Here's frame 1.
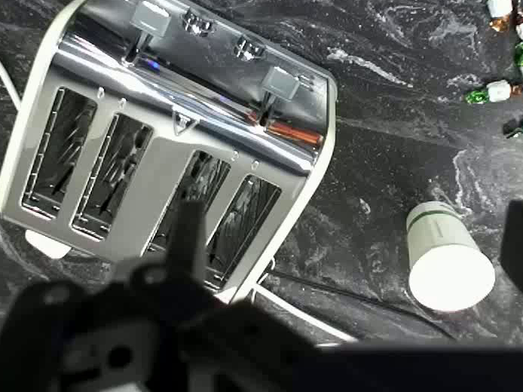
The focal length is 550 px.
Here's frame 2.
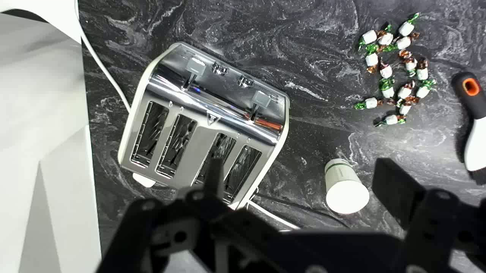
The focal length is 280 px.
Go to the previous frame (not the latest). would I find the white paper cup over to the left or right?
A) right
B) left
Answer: A
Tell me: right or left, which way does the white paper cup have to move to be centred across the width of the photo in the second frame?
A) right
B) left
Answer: B
